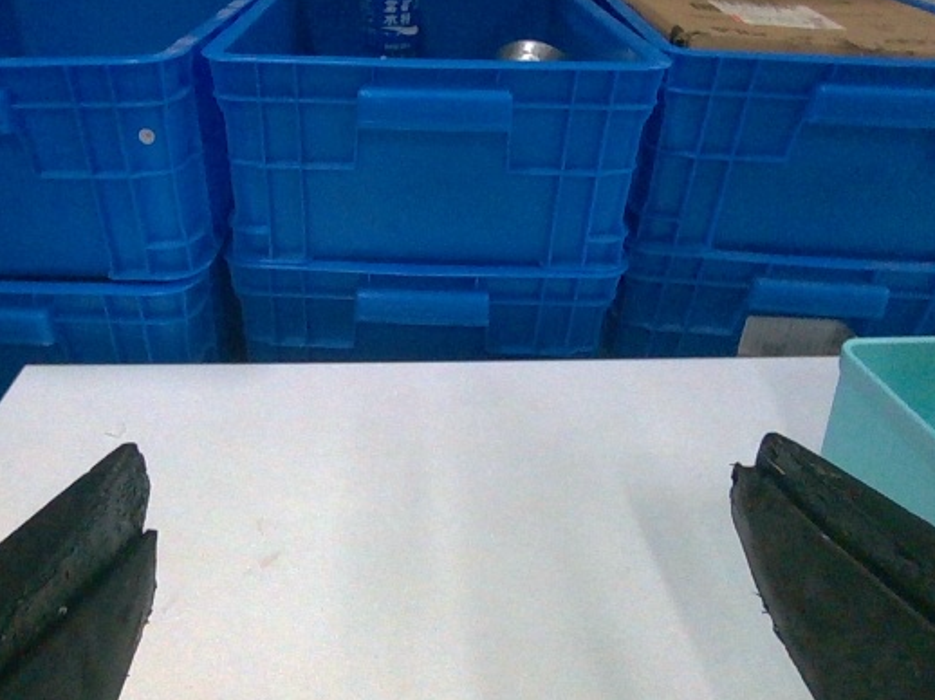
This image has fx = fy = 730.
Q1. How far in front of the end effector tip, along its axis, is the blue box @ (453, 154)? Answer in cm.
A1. 41.5

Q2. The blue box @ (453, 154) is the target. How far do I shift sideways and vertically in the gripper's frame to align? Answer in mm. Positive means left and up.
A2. (-40, -110)

